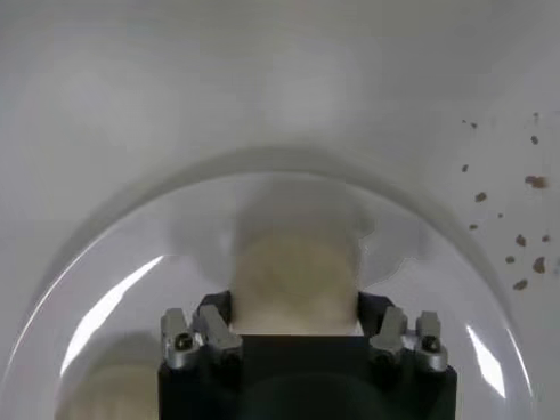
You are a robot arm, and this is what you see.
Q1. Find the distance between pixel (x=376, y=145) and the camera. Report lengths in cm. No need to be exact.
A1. ~26 centimetres

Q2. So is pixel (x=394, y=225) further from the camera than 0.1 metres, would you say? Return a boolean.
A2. true

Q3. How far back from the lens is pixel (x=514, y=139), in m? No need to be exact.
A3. ~0.26 metres

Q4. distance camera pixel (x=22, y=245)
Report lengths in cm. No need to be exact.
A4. ~24 centimetres

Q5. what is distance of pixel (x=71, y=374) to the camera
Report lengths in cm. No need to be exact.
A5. ~22 centimetres

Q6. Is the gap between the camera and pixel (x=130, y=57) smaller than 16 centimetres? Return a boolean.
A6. false

